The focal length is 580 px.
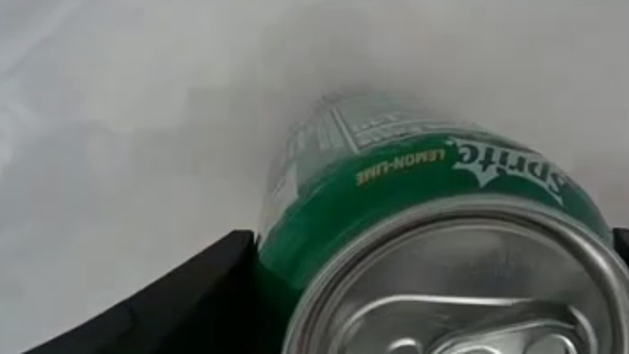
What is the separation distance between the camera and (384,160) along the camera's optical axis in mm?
90

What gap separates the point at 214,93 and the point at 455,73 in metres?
0.092

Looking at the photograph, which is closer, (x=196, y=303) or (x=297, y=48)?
(x=196, y=303)

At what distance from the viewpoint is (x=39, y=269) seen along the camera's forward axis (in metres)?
0.231

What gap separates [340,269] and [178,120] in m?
0.150

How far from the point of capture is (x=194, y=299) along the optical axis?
79 mm

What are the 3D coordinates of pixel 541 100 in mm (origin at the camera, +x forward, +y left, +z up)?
(219, -89, 30)

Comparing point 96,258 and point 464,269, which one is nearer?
point 464,269

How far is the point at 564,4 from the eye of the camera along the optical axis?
0.691ft

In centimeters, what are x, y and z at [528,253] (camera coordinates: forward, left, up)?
(8.5, -3.2, -1.1)

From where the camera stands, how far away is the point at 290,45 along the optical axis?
21.3 cm

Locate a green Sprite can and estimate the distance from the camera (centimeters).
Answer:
(441,191), 8.3 centimeters

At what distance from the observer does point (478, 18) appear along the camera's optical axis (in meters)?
0.212

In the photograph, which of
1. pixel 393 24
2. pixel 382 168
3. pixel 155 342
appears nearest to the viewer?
pixel 155 342

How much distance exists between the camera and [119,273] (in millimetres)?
232

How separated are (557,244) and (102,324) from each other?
64mm

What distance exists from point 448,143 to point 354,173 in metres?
0.016

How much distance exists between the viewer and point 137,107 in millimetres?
217
